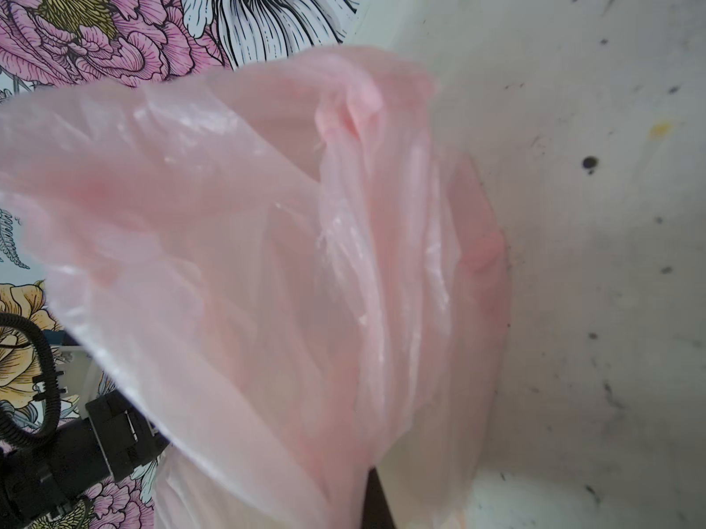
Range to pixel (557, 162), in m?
~0.106 m.
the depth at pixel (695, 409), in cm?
~6.7 cm.
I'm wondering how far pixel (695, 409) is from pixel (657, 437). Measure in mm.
~10 mm.
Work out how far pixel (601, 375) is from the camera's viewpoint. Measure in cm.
~8.3 cm.
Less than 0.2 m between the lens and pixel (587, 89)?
Yes.
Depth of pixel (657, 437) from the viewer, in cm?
~7.1 cm.
